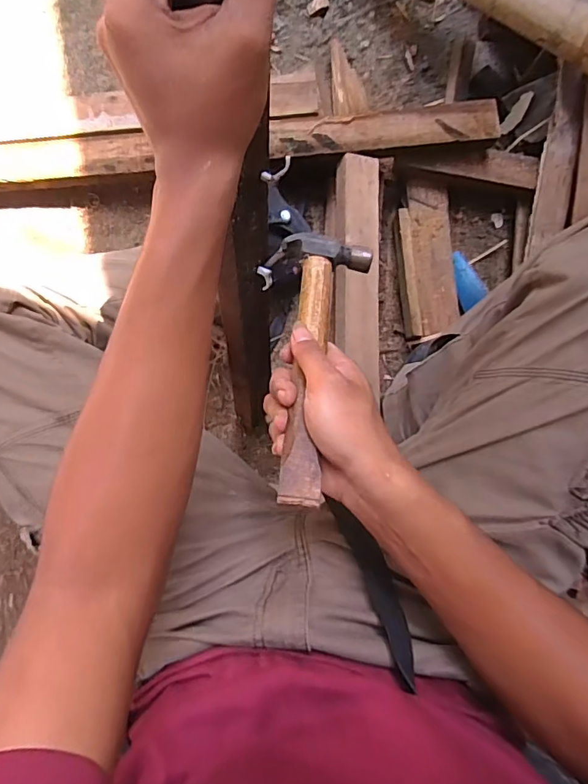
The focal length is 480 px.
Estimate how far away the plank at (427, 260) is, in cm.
78.8
